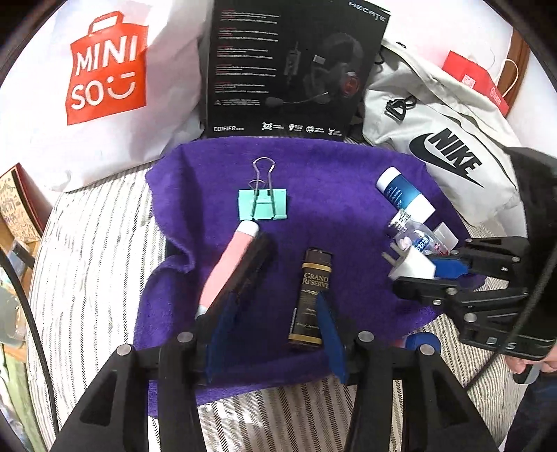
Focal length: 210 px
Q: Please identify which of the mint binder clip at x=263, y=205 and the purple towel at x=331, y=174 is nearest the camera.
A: Pretty sure it's the mint binder clip.
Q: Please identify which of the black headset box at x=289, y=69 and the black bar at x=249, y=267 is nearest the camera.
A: Pretty sure it's the black bar.
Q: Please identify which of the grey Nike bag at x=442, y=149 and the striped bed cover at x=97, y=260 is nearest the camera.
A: Pretty sure it's the striped bed cover.
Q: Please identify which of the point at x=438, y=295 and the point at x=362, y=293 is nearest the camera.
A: Pretty sure it's the point at x=438, y=295.
